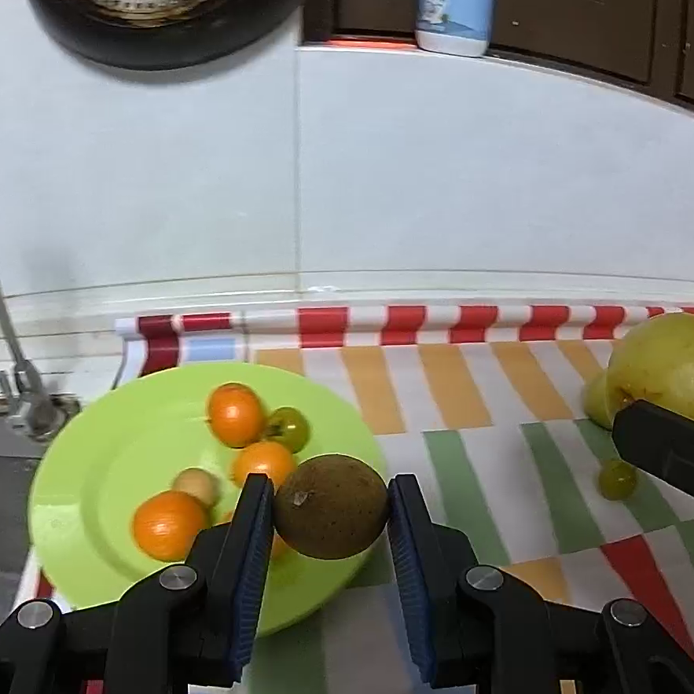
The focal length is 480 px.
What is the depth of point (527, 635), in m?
0.062
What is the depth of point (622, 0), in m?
0.314
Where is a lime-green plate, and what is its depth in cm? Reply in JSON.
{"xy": [123, 449], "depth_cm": 30.5}
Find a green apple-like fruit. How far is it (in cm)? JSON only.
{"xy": [678, 361], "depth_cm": 11.7}
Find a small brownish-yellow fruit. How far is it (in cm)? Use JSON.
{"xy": [333, 503], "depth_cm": 10.8}
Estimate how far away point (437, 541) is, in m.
0.091
